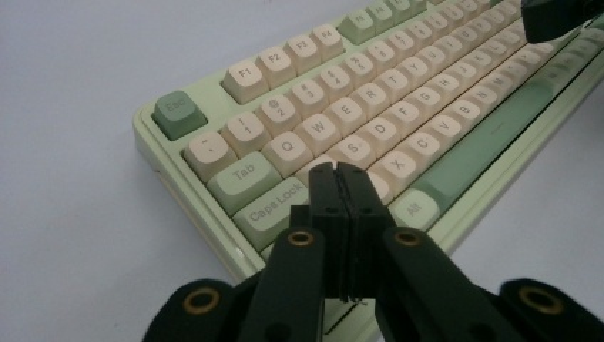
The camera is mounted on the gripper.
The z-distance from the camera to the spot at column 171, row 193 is 0.15 m.
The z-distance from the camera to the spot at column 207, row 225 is 0.12 m.
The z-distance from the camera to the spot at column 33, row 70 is 0.20 m.
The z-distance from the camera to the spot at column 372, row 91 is 0.16 m.
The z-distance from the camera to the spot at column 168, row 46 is 0.22 m.
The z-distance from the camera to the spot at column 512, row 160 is 0.15 m.
